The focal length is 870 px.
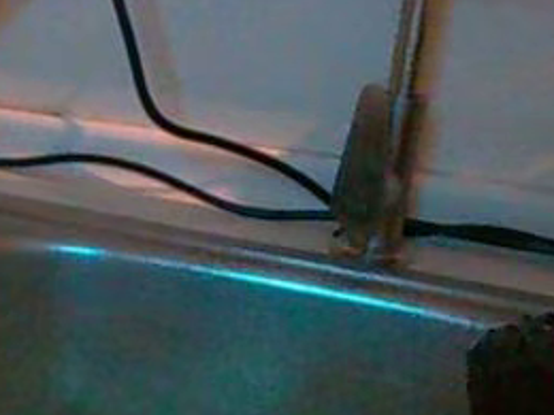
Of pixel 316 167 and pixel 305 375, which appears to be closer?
pixel 305 375

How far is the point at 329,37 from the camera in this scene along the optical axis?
48.4 cm

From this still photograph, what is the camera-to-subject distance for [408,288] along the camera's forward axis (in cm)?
43.9

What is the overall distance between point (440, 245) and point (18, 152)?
27.0 cm

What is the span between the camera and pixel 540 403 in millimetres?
91

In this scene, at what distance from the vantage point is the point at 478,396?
0.102m

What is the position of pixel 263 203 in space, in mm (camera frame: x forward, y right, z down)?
(513, -9, -2)

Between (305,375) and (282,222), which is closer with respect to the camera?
(305,375)

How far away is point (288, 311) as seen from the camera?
43.7 cm

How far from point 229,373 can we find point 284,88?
16.7 centimetres

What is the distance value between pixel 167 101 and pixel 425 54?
0.159 metres

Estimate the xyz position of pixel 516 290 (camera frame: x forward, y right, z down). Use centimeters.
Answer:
(45.0, 11.9, 4.3)

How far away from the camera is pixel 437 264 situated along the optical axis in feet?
1.557

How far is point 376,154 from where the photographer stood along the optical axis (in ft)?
1.400

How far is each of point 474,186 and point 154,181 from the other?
0.612ft

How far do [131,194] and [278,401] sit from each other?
0.163 m

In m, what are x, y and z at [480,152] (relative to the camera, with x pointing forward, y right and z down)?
(0.500, 0.111, -0.030)

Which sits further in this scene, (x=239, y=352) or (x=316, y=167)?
(x=316, y=167)

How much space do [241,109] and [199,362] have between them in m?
0.154

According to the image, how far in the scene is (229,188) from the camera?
517 mm

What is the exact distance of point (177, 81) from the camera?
514mm
